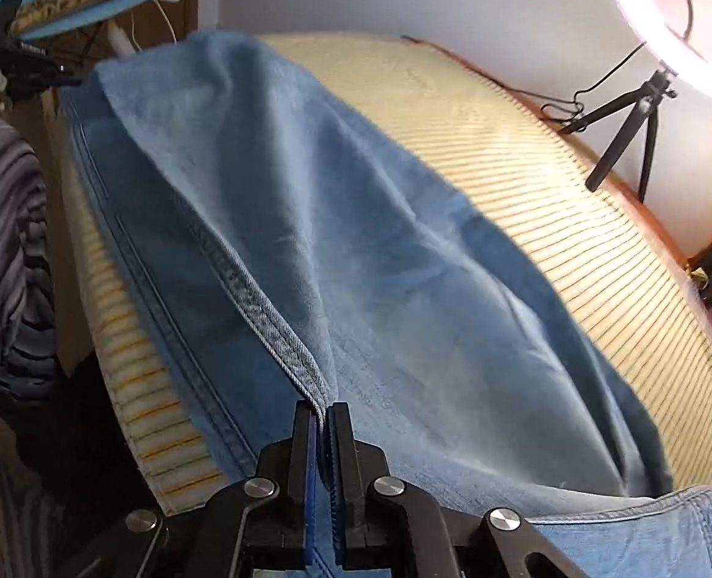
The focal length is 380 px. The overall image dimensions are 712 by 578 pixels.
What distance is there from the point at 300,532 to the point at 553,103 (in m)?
0.651

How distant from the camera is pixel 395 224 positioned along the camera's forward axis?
22.5 centimetres

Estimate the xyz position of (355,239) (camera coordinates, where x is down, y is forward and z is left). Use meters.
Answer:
(-0.028, 0.215, 0.000)

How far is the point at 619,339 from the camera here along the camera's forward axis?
25.1 cm

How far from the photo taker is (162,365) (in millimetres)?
152

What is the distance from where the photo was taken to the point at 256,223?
18.8cm

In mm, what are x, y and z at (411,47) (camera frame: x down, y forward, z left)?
(-398, 526, -101)

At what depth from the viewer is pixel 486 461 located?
0.154 meters

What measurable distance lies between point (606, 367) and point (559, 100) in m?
0.472

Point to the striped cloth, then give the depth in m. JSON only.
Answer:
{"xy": [556, 176], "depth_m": 0.371}

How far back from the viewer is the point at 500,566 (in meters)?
0.053

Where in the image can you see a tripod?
(633, 129)

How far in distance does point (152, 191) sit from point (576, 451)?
0.945 ft

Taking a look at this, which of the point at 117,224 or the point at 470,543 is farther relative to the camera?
the point at 117,224

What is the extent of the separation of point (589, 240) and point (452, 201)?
0.165 meters

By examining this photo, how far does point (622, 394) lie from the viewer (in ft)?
0.666

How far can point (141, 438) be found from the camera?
13.1 centimetres

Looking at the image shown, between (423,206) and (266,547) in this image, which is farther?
(423,206)

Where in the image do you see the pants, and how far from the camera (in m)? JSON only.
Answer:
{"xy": [373, 273], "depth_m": 0.203}
